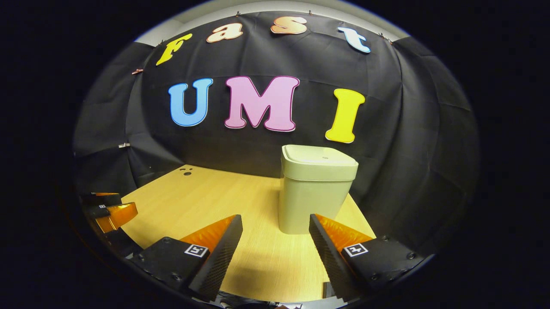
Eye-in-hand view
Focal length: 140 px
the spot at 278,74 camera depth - 0.52 m.
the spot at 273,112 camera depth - 0.61 m.
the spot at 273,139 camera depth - 0.68 m.
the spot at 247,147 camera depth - 0.73 m.
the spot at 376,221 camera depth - 0.59 m.
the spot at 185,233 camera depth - 0.33 m.
